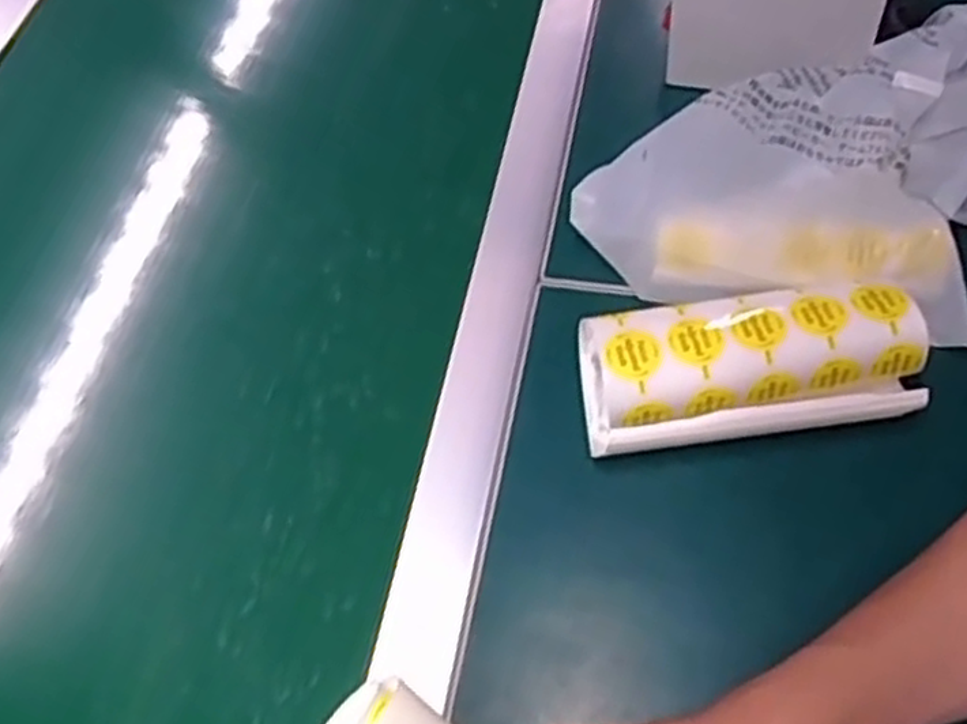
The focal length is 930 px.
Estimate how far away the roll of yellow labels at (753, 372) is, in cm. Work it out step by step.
Edges: (580, 387), (929, 344)
Actual span ≈ 18.2 cm
Apparent span = √((929 - 580)² + (387 - 344)²) = 352 px
Depth = focal length · actual span / apparent span = 930 · 18.2 / 352 = 48.1 cm
